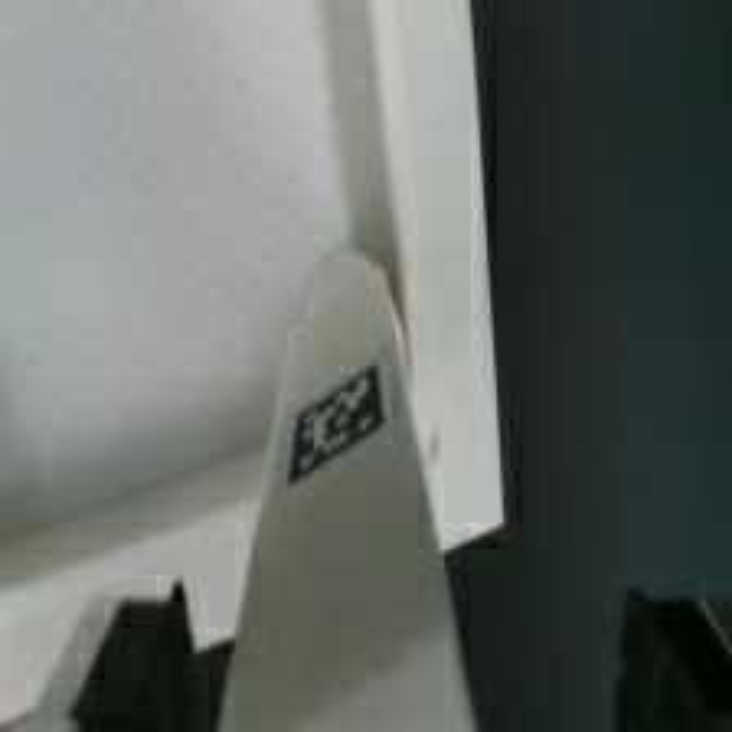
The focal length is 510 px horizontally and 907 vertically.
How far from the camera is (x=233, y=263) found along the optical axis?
0.182m

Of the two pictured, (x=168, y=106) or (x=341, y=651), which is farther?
(x=168, y=106)

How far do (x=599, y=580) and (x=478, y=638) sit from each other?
54 millimetres

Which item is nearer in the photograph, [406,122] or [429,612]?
[429,612]

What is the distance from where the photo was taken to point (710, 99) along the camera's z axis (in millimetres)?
192

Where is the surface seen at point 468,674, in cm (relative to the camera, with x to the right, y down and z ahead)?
(4.2, 7.7, 22.5)

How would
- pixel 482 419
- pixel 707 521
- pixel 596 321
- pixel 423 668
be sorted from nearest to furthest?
pixel 423 668
pixel 482 419
pixel 596 321
pixel 707 521

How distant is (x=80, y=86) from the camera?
6.59 inches

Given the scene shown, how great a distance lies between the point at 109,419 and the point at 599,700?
0.712ft

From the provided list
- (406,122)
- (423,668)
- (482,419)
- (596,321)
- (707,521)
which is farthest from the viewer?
(707,521)

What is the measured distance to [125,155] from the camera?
0.565ft

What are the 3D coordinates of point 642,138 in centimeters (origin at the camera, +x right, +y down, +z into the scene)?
(10.0, -4.6, 19.2)

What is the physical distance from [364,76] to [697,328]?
0.145 meters

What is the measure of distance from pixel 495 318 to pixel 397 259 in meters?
0.047

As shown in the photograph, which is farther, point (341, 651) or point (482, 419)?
point (482, 419)

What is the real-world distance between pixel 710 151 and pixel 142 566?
220 mm

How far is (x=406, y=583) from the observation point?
69 mm

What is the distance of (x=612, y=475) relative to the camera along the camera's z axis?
0.215 metres

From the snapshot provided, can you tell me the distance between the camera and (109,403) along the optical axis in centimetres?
18.6

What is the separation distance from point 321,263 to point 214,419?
52mm

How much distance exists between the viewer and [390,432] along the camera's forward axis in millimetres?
96

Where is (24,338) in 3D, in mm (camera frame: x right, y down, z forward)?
(-120, -4, 179)

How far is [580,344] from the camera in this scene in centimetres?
20.3
